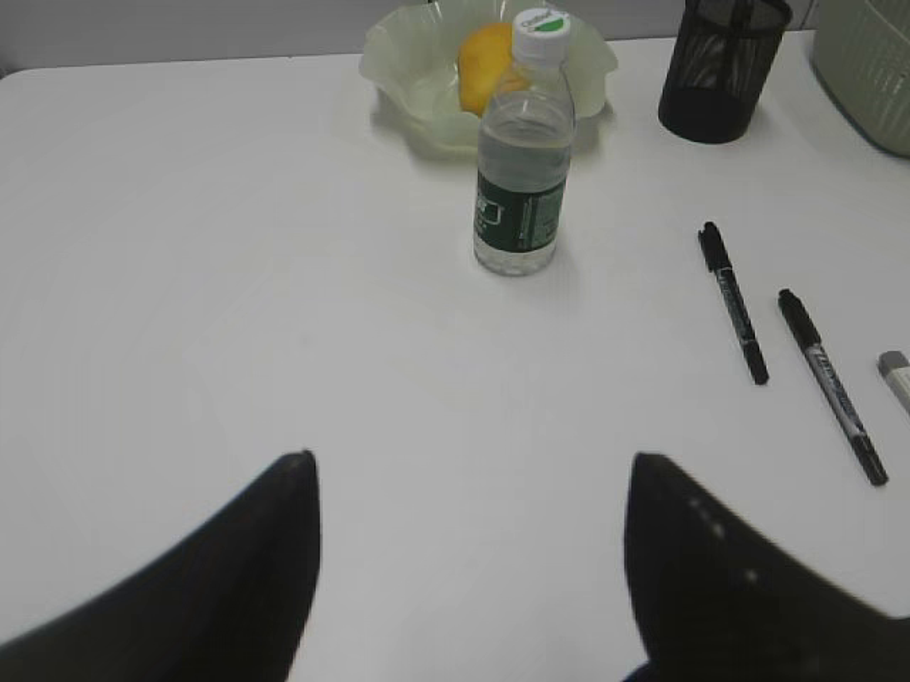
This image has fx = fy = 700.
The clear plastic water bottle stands 17.1 centimetres high.
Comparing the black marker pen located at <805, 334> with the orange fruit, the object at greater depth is the orange fruit.
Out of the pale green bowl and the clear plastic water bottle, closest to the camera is the clear plastic water bottle.
